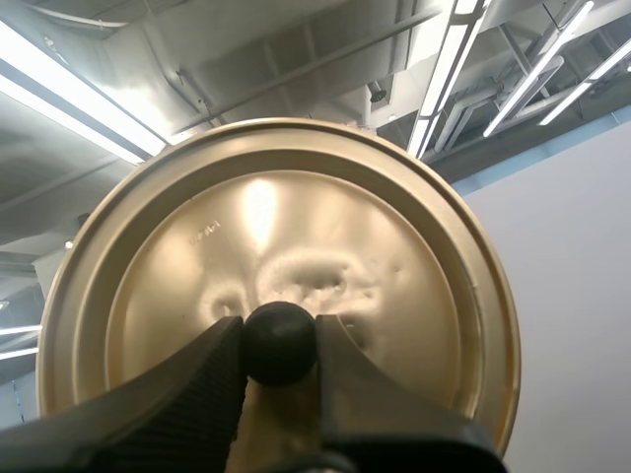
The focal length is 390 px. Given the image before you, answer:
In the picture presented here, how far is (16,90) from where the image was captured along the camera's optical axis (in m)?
1.077

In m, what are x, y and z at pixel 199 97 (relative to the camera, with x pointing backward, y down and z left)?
(-1.769, -0.642, 0.570)

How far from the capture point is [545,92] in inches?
127.39

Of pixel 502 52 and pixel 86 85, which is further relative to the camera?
pixel 502 52

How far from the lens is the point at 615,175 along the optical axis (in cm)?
51.5

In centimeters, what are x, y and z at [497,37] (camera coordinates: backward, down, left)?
(-247.0, -128.6, -113.8)

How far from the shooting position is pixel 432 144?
129.83 inches

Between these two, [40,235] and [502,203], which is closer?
[502,203]

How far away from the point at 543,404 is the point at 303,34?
5.033 ft

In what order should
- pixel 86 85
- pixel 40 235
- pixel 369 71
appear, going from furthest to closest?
pixel 40 235, pixel 369 71, pixel 86 85

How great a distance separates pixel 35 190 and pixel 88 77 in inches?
26.60

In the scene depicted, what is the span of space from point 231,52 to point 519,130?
2.874 meters

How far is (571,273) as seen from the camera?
0.514 meters

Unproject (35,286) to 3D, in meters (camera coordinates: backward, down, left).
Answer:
(-2.847, 0.384, 2.159)

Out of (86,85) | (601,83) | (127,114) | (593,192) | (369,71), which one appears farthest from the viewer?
(601,83)

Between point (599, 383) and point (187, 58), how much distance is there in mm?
1748

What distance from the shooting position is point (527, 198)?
522mm

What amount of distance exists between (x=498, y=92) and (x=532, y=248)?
271.3 centimetres

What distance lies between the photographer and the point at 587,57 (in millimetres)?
3186

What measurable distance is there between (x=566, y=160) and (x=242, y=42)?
4.647 feet

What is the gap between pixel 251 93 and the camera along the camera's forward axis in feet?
5.890

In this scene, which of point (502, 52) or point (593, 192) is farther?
point (502, 52)

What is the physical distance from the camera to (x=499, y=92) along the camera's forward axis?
2802mm
